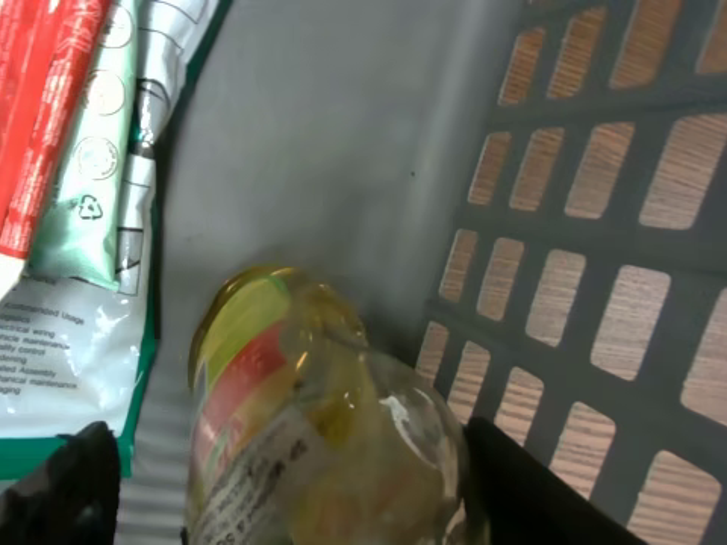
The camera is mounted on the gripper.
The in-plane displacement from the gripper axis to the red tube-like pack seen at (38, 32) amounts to 7.0 cm left and 7.3 cm up.
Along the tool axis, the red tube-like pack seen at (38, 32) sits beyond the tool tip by 7.4 cm.
